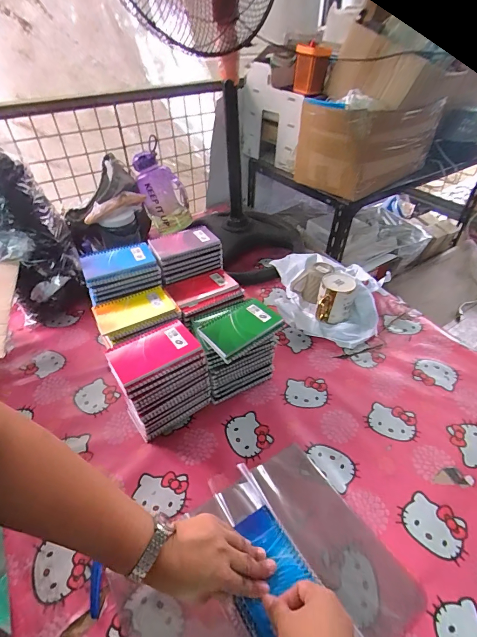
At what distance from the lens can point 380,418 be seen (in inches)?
24.13

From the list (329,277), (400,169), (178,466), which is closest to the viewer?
(178,466)

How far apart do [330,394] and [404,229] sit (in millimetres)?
873

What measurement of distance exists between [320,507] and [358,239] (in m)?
0.896

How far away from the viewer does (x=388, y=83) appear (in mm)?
847

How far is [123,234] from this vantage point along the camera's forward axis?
927 mm

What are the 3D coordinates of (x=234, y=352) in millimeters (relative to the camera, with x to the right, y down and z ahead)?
(-7, 55, 554)

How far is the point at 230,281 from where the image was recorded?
68.8 cm

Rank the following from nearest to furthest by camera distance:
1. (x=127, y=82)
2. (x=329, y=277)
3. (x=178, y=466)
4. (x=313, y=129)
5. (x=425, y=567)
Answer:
(x=425, y=567) → (x=178, y=466) → (x=329, y=277) → (x=313, y=129) → (x=127, y=82)

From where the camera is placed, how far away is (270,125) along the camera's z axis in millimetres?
1077

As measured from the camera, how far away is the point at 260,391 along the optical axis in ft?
2.178

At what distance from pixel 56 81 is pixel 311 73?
0.831m

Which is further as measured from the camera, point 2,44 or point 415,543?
point 2,44

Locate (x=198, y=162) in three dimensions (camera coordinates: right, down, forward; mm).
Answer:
(-147, -579, 1249)

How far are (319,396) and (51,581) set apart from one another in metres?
0.494

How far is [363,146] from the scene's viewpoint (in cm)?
83.2

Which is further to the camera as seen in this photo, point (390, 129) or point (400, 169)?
point (400, 169)

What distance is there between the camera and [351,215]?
3.093 ft

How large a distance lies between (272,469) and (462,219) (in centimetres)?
140.8

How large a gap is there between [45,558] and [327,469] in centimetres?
42.4

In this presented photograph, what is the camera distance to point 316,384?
0.673 m

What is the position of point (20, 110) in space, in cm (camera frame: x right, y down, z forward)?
(-53.6, -51.2, 83.0)

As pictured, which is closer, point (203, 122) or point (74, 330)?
point (74, 330)
